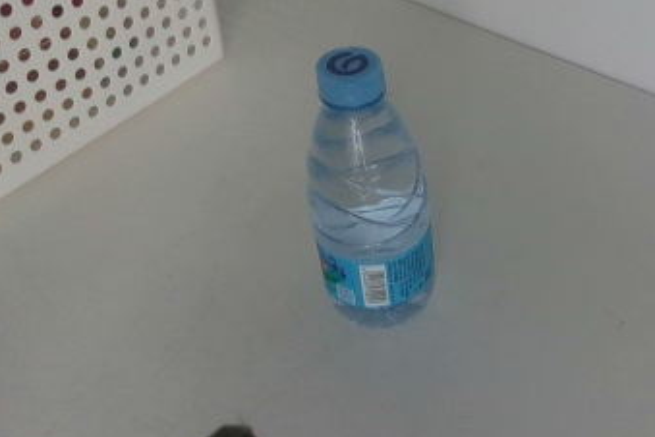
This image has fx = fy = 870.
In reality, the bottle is two inches wide.
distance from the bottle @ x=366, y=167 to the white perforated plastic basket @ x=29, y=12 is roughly eleven inches
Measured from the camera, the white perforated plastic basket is twenty-one inches away.
